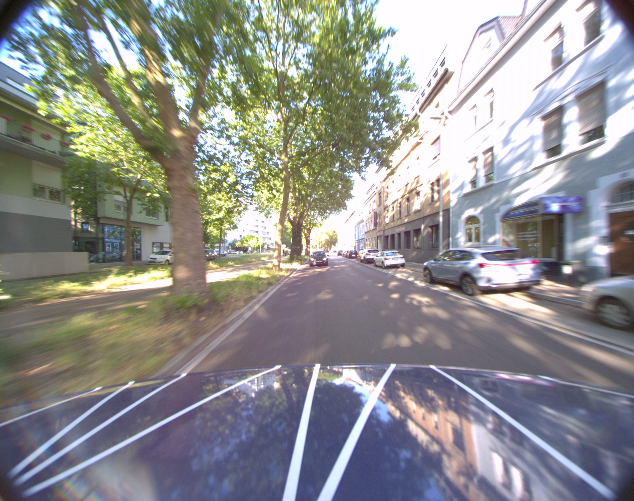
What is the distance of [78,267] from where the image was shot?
527 inches

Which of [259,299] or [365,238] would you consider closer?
[259,299]

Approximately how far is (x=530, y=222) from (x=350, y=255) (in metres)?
28.0

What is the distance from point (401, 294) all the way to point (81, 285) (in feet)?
37.8

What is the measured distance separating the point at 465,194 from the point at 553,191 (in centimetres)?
553

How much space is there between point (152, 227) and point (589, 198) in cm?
3563

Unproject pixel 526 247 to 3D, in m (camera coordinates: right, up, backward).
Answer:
(11.33, 0.31, -12.12)

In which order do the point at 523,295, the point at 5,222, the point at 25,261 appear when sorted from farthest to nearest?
1. the point at 5,222
2. the point at 25,261
3. the point at 523,295

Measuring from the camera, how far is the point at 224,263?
18955mm

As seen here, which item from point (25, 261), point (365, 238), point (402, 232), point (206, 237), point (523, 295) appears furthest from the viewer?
point (365, 238)

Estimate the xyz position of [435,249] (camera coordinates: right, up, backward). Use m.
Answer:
(9.86, 0.33, -18.81)

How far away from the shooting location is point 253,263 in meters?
22.6

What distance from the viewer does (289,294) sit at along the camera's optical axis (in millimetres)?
8598

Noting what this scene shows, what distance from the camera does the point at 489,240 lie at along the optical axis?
12382 millimetres

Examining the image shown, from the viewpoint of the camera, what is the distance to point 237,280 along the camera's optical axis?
10.1 meters

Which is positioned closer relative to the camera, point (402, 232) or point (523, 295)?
point (523, 295)

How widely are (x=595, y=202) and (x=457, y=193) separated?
804cm

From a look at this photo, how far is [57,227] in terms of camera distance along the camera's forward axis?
685 inches

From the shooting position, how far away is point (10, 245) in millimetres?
14722

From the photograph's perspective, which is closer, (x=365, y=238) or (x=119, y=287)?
(x=119, y=287)

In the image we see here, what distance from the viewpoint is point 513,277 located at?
21.4 ft

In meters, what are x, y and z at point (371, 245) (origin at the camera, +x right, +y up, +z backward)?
(10.07, 1.42, -42.14)

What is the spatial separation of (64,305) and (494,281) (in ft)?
39.0
